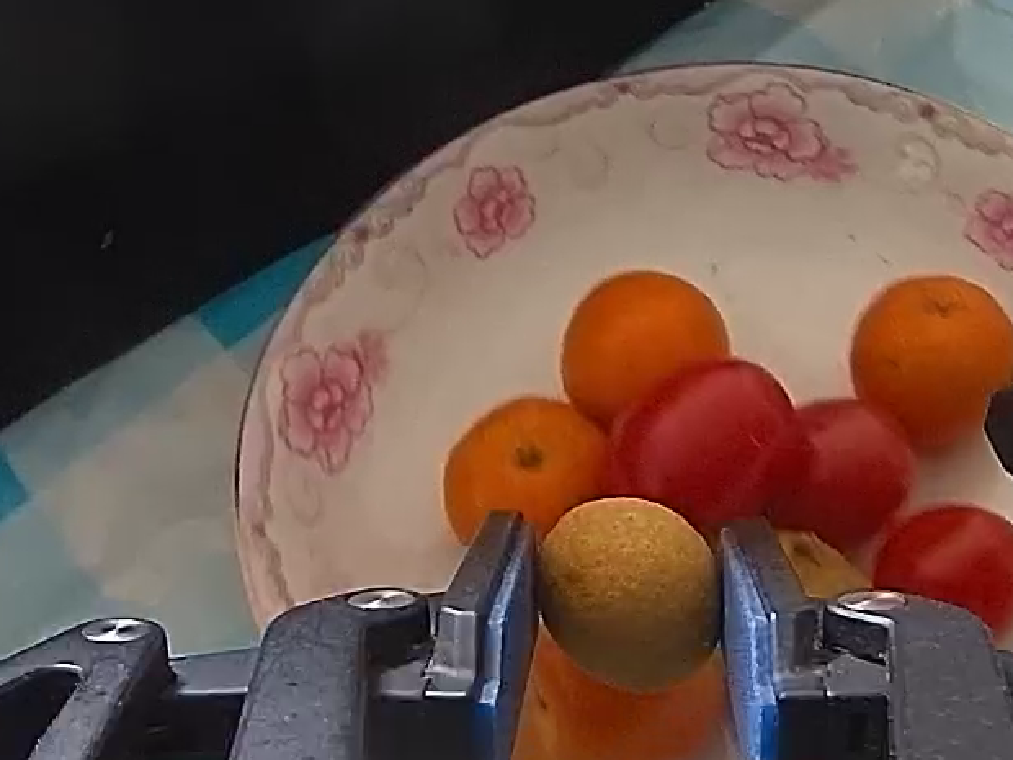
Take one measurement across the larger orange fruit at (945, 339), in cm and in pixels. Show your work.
Real size ~ 3.0 cm
Edge pixels: (885, 410), (986, 293)
Size in pixels = sqrt((986 - 885)**2 + (410 - 293)**2) = 155 px
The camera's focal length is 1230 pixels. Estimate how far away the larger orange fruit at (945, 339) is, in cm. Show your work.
Depth = focal length * real size / size in pixels = 1230 * 3.0 / 155 = 23.8 cm
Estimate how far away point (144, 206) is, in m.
0.251
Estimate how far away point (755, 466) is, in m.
0.202
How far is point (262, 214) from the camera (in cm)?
27.3
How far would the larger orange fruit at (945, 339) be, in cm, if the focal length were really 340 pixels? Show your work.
Depth = focal length * real size / size in pixels = 340 * 3.0 / 155 = 6.6 cm
